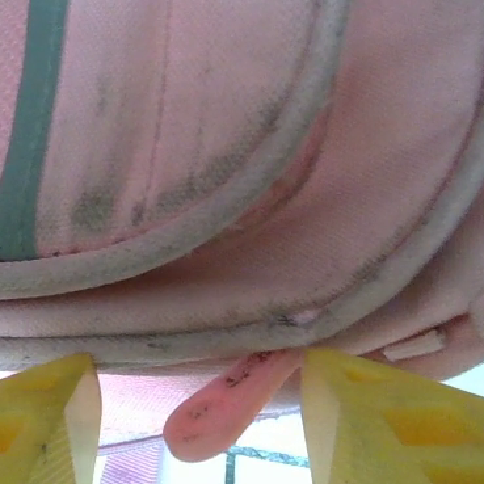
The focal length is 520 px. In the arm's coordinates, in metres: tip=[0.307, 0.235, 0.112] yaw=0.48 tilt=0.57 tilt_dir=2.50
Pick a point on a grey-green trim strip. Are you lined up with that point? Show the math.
Grey-green trim strip: at (9, 242)
Spot straight below the gripper: (207, 371)
Gap right in the picture: about -0.030 m
Gap up in the picture: about 0.026 m
Picture right, in the arm's axes = (cos(yaw), sin(yaw)) = (cos(0.48), sin(0.48)) = (0.887, 0.462)
Picture up, in the arm's axes = (-sin(yaw), cos(yaw)) = (-0.462, 0.887)
Move = gap right * picture right + gap up * picture up = -0.030 * (0.887, 0.462) + 0.026 * (-0.462, 0.887) = (-0.039, 0.009) m
New position = tip + move = (0.307, 0.235) + (-0.039, 0.009) = (0.268, 0.244) m
Distance to move = sqrt((-0.039)^2 + 0.009^2) = 0.040 m
Lined up (within 0.02 m)? 0.040 >= 0.02, so no
